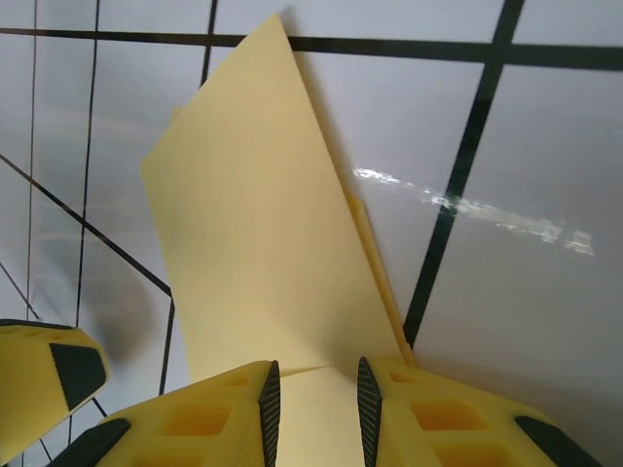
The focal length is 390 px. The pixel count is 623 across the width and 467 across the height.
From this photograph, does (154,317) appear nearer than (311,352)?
No

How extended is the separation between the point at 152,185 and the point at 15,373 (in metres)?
0.095

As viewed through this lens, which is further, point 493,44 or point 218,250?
point 218,250

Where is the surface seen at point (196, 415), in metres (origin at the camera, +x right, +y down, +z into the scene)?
(-0.021, 0.033, 0.071)

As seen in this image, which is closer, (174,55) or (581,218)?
(581,218)

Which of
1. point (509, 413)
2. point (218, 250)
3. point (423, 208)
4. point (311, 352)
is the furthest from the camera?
point (218, 250)

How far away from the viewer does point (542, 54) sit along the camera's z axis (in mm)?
71

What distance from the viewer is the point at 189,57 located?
0.471 feet

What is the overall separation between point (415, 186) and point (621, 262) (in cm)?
4.1

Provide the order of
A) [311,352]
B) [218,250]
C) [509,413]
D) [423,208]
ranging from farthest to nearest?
1. [218,250]
2. [311,352]
3. [423,208]
4. [509,413]

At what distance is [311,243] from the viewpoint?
0.108m

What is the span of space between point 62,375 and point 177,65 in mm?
134

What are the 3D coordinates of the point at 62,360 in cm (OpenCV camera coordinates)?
(-10.3, 5.1, 15.7)

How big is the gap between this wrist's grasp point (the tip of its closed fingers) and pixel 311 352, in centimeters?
1.7

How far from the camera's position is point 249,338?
12.9cm

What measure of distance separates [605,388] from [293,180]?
0.276 ft

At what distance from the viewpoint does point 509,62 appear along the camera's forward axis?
0.075 meters

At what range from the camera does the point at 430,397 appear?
70mm

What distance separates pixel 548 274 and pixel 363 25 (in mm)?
72

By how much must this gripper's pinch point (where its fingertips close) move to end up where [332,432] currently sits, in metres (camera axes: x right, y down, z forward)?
(0.004, 0.020, 0.014)

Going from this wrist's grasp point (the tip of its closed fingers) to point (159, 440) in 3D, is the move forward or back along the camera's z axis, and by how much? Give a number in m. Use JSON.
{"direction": "back", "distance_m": 0.034}

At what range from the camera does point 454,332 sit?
0.282 feet

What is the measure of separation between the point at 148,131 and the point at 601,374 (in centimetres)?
17.2

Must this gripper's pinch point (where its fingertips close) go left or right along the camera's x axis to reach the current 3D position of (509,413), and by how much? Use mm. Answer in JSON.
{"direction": "right", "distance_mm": 31}

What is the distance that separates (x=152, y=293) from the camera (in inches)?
6.81

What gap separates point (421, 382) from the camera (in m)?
0.075

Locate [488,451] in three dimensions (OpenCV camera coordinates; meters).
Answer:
(0.027, 0.032, 0.058)
